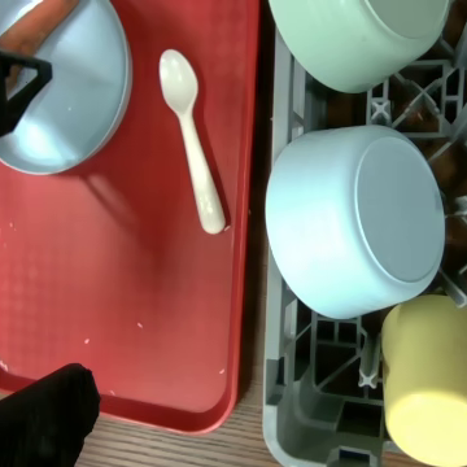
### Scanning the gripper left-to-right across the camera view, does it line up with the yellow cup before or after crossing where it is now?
After.

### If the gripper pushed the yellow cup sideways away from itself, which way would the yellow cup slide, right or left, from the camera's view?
Right.

